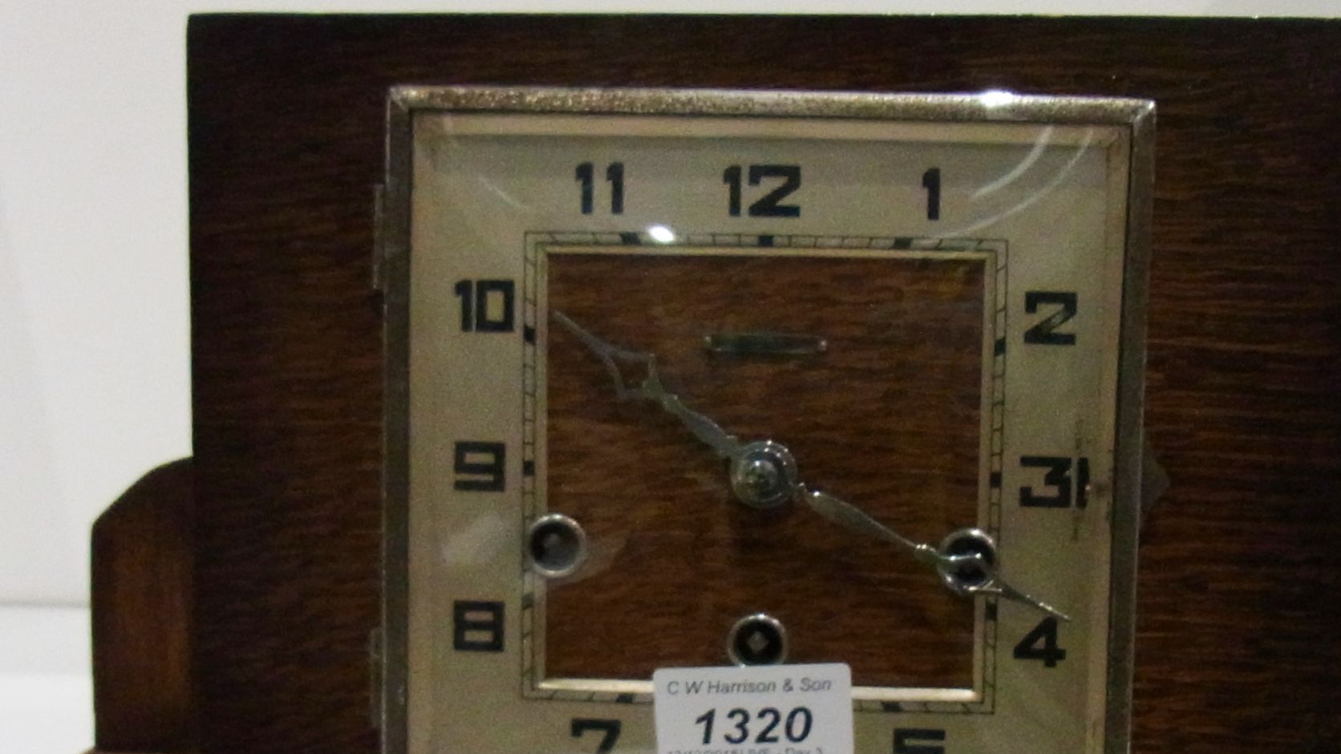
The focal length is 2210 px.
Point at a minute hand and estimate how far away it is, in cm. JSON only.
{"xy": [924, 552], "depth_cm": 49.8}
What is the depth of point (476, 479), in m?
0.505
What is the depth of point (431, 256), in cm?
49.8
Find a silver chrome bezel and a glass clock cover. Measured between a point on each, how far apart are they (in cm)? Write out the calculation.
Silver chrome bezel: at (764, 110), depth ≈ 48.8 cm
Glass clock cover: at (766, 458), depth ≈ 49.7 cm
Difference across the image ≈ 7.7 cm
Depth difference = 49.7 - 48.8 = 0.9 cm
Straight-line distance = √(difference across the image² + depth difference²) = √(7.7² + 0.9²) = 7.8 cm
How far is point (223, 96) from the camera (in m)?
0.492
